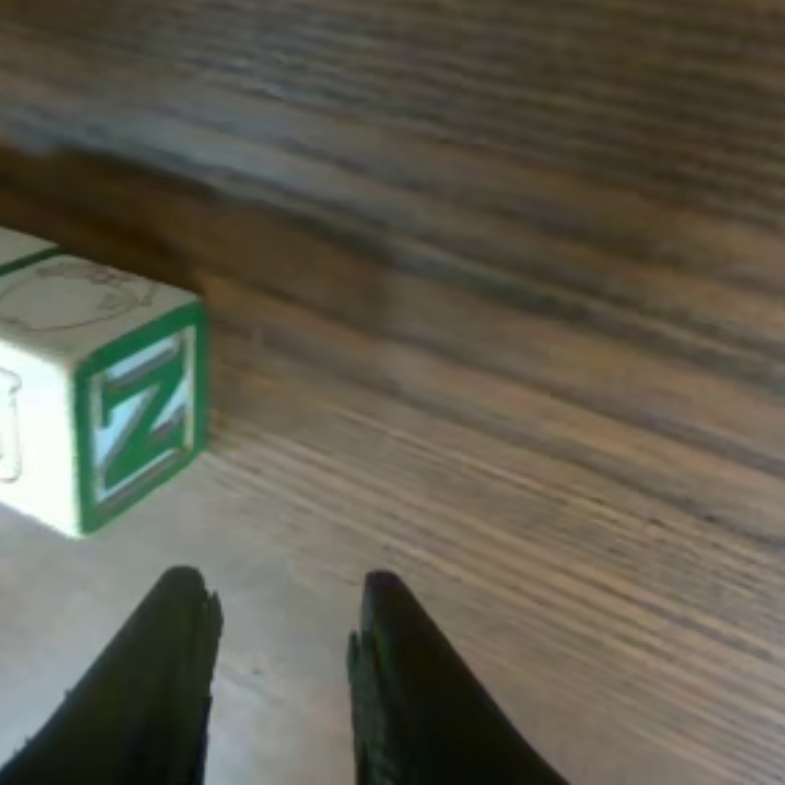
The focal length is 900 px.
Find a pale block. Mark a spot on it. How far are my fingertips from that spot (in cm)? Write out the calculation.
Where the fingertips would meet: at (274, 613), depth: about 9.5 cm
Pale block: at (73, 357), depth: about 11.9 cm
Forward = object depth - fingertip depth = 11.9 - 9.5 = 2.4 cm
Right of the fingertips: about -2.7 cm
Down from the fingertips: about -2.5 cm
Distance = sqrt(forward^2 + right^2 + down^2) = sqrt(2.4^2 + (-2.7)^2 + (-2.5)^2) = 4.4 cm
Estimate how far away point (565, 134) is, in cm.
10.4
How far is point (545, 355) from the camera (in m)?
0.11
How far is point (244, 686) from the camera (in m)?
0.16
